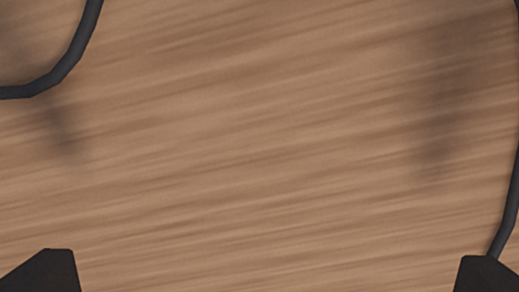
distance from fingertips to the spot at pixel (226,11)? 6.7 centimetres.
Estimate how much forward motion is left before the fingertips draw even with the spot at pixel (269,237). 2.9 centimetres.
